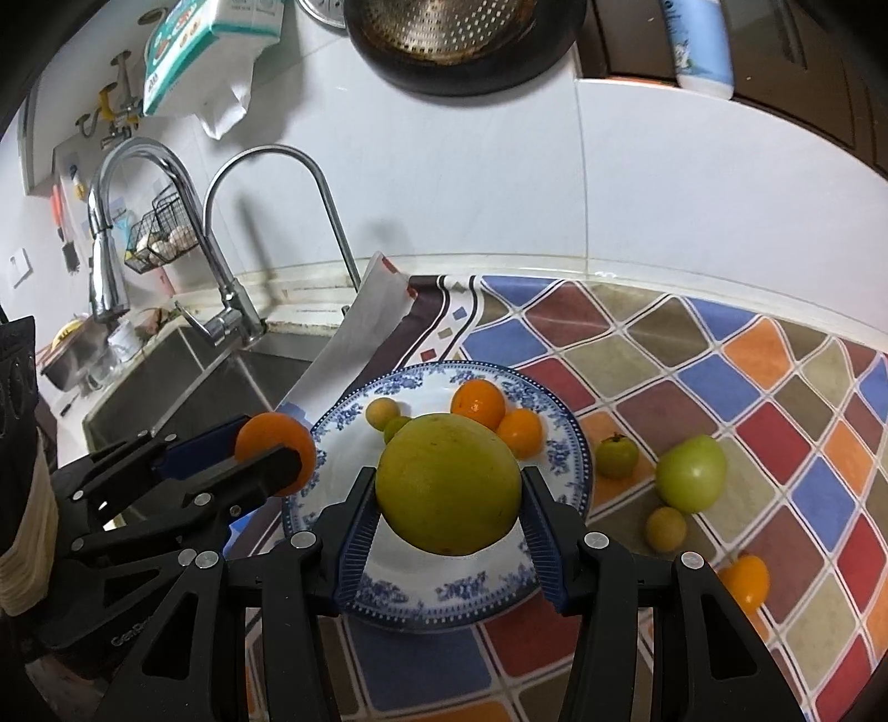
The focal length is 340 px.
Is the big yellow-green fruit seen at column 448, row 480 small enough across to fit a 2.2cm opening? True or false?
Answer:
false
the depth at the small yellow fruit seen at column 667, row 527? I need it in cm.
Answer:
Around 15.3cm.
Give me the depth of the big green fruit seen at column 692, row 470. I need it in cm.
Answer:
Its depth is about 15.5cm.
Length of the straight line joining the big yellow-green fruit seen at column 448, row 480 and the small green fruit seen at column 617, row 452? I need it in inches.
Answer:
My estimate is 5.8in.
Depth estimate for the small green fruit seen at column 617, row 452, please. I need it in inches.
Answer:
Roughly 7.8in.
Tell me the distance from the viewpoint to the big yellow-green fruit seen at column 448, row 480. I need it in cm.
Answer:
It's roughly 9.9cm from the lens.
